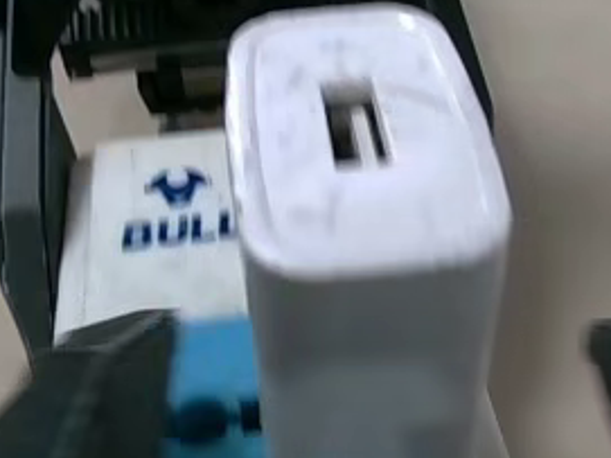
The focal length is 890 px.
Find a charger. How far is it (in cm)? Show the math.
Pixel: (370, 280)
Edge pixels: (247, 290), (506, 260)
Span in the image = sqrt((506 - 247)^2 + (290 - 260)^2) = 261 px
Physical span: about 2.4 cm
Distance = focal length * physical span / span in the image = 890 * 2.4 / 261 = 8.2 cm
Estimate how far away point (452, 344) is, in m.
0.084
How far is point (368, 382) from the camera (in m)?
0.087
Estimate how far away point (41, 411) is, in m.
0.075
